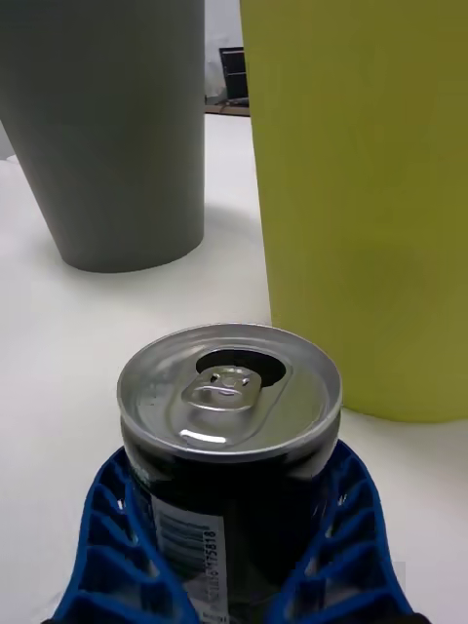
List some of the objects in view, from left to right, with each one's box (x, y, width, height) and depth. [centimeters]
- gray cup: [0, 0, 204, 272], 27.4 cm
- yellow-green cup: [242, 0, 226, 421], 12.6 cm

